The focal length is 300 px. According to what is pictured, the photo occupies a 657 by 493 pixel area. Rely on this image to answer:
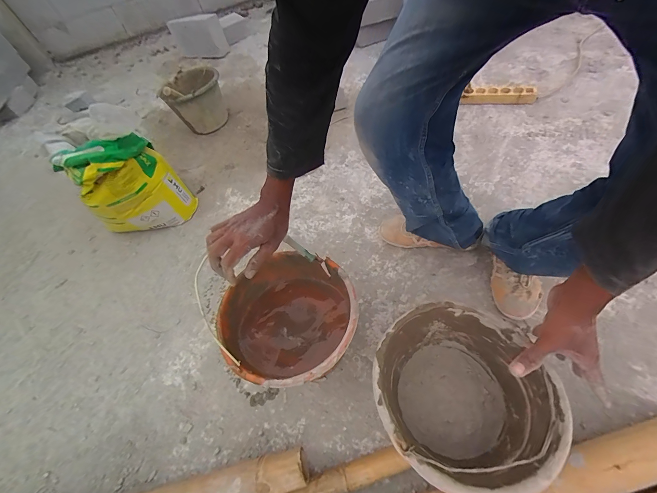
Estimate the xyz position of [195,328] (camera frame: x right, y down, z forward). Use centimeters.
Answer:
(-36.3, 22.5, 81.4)

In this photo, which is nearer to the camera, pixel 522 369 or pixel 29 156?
pixel 522 369

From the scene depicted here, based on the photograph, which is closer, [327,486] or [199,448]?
[327,486]

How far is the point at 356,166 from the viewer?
3.622 feet

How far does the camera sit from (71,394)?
2.433 feet

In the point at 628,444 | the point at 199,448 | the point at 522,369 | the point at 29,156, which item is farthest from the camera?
the point at 29,156

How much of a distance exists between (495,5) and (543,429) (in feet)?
2.05

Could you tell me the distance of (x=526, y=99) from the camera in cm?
111.9

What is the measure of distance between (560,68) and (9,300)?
6.973 feet

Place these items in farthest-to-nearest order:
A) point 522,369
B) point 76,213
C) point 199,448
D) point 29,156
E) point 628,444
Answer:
1. point 29,156
2. point 76,213
3. point 199,448
4. point 628,444
5. point 522,369

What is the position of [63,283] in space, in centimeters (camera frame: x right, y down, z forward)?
(-83.1, 11.7, 93.8)

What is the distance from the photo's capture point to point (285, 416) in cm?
65.9

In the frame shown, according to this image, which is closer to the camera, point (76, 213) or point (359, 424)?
point (359, 424)

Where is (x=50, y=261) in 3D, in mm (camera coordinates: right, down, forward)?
(-906, 50, 974)

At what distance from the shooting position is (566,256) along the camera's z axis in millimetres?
535

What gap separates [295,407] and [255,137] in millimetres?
1105

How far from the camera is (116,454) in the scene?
2.139 ft

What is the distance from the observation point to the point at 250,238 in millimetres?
476

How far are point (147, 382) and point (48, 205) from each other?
0.87 m

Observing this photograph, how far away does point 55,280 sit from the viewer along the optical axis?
942 mm

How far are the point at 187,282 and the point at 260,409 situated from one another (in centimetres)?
43.9

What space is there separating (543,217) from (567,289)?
0.707 ft

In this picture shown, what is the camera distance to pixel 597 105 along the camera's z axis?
3.490 feet
